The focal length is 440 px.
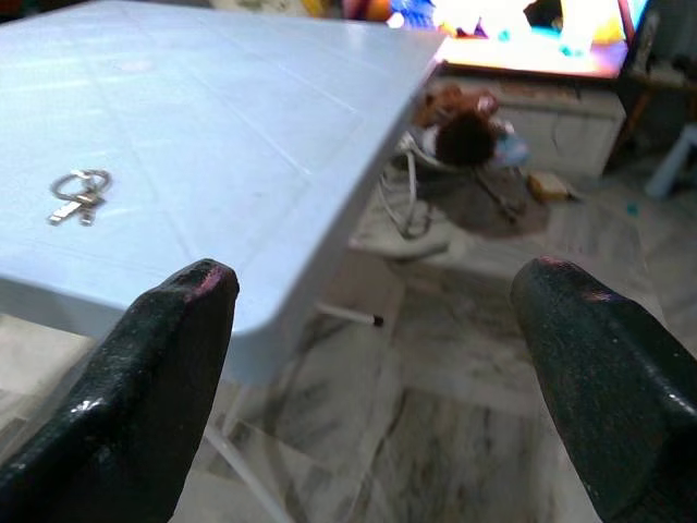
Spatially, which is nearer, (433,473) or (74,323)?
(74,323)

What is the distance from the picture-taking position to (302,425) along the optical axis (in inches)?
37.99

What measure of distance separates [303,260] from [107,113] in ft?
1.144

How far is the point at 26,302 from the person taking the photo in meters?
0.281

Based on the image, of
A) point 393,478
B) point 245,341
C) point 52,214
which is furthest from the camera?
point 393,478

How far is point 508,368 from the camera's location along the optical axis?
1.072 metres

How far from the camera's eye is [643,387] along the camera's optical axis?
0.062m

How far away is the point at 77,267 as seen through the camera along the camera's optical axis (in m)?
0.284

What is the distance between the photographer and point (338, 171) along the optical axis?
0.376m

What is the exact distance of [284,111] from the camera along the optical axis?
487 millimetres

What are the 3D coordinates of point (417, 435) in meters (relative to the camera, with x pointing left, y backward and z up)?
(-0.159, -0.943, -0.382)

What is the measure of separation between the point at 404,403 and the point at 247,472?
370 millimetres

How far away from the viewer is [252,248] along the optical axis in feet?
0.966

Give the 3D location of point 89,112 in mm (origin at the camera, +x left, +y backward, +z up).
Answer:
(279, -492, 158)

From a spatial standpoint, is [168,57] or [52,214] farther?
[168,57]

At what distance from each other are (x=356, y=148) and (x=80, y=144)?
26.5 centimetres

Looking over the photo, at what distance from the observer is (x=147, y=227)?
316 mm

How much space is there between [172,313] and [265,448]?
3.135 ft

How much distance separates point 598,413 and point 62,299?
11.31 inches

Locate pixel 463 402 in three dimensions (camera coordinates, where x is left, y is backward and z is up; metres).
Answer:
(-0.272, -1.000, -0.332)

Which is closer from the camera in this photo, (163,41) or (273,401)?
(163,41)

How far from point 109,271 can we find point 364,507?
760 mm

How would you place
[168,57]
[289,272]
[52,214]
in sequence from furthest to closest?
[168,57]
[52,214]
[289,272]
